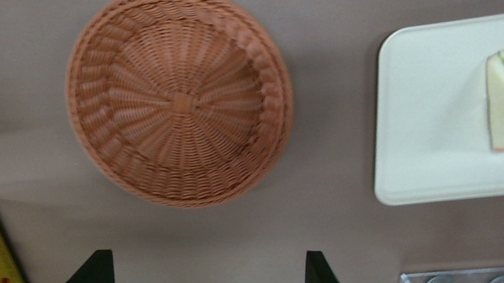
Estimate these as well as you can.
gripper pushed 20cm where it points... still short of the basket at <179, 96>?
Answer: Yes.
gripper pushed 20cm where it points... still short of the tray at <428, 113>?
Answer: Yes.
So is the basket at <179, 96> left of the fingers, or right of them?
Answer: Left.
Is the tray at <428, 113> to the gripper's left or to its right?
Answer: Right.
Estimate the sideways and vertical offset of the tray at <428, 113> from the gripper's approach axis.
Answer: 28.7cm to the right and 5.5cm up.
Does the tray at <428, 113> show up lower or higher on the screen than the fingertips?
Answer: Higher.
